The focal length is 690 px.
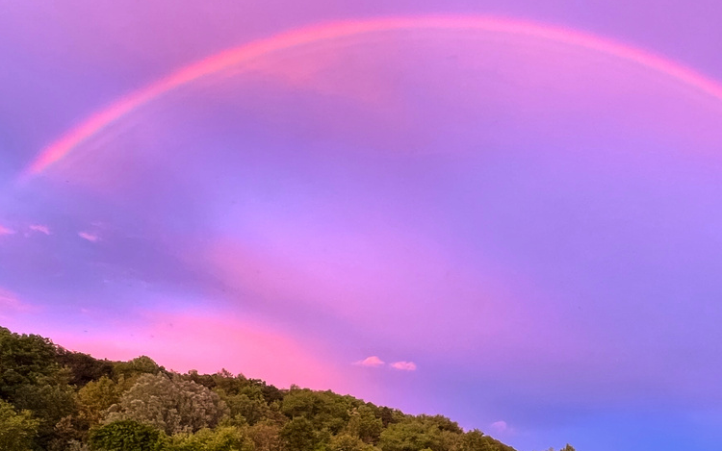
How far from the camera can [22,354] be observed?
88.0 m

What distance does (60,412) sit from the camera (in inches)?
3290

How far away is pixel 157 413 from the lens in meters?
75.5

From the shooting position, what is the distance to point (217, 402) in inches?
3244

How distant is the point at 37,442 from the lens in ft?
257

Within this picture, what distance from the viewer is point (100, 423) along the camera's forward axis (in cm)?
7772

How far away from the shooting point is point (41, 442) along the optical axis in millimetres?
79686

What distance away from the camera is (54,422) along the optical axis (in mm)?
82044
